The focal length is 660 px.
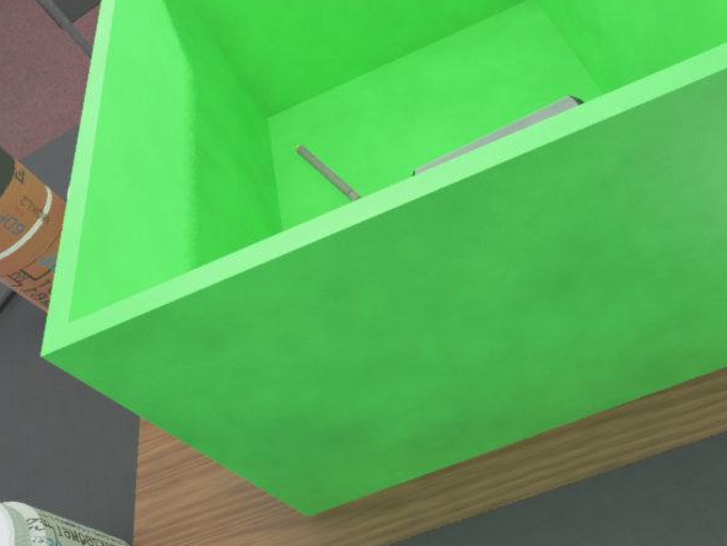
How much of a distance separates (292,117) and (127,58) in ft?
0.851

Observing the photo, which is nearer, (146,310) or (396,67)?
(146,310)

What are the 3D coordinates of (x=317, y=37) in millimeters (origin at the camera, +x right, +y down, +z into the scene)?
(-42, -214, 593)

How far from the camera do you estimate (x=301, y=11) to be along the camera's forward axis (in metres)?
0.572

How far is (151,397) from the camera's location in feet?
0.919

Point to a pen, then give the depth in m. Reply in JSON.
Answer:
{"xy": [328, 174], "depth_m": 0.560}

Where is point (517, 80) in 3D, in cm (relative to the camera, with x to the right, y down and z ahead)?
(13.0, -16.3, 54.6)

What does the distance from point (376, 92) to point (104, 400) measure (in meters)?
0.351

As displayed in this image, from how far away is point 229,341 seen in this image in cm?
26.0

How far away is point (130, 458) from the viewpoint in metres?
0.491

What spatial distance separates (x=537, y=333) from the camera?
29.8cm

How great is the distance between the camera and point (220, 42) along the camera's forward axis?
1.907ft

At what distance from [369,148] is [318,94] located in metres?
0.108

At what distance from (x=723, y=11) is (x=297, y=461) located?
0.290 m

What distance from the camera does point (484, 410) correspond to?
0.347m

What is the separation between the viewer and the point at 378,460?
37.0cm
